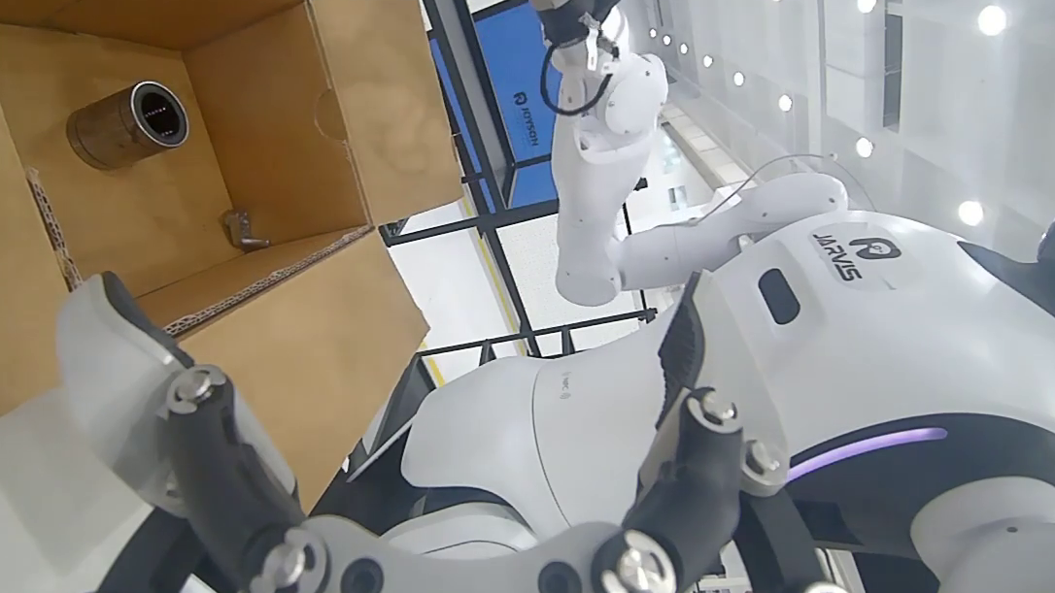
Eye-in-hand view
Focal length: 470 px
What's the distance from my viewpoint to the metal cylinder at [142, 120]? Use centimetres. Approximately 33 cm.
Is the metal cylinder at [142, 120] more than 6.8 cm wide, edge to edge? No.
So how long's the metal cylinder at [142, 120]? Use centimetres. Approximately 9 cm.
